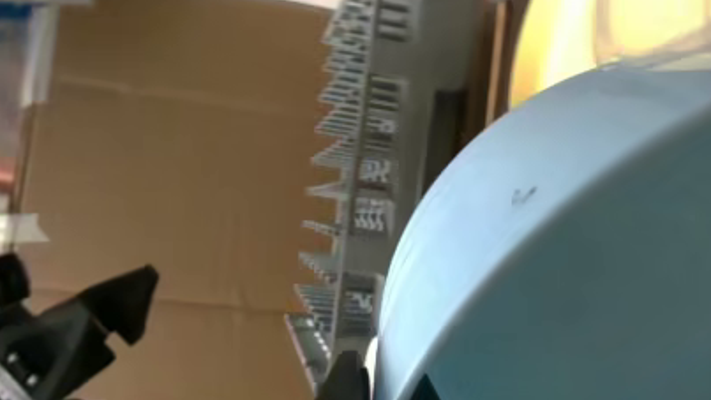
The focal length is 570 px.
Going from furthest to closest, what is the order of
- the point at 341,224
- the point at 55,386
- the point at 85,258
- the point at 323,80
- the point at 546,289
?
the point at 323,80 → the point at 85,258 → the point at 341,224 → the point at 55,386 → the point at 546,289

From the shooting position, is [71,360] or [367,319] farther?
[367,319]

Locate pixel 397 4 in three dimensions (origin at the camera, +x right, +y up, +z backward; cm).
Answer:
(4.1, 18.8, -54.6)

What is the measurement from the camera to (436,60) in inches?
21.63

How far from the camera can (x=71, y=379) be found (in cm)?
43.2

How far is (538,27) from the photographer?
1.241ft

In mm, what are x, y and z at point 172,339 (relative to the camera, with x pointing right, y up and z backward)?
(-341, -260, -1077)

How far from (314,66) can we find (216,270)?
44.4cm

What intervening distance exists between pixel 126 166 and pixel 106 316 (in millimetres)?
607

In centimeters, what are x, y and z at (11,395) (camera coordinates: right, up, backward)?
(-24.8, -14.1, -41.7)

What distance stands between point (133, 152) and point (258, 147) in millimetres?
230

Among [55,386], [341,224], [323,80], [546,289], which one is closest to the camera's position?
[546,289]

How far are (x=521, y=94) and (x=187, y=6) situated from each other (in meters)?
0.880

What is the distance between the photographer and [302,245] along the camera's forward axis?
1130mm

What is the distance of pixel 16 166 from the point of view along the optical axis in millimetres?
1029

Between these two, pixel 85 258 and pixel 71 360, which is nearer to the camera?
pixel 71 360

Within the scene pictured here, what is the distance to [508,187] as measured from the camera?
74 mm

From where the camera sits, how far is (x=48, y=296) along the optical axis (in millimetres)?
1040

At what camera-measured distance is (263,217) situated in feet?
3.658

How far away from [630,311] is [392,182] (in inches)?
16.59

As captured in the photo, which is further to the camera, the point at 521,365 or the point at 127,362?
the point at 127,362

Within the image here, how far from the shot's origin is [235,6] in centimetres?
111.3

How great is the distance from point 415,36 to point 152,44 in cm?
70.3
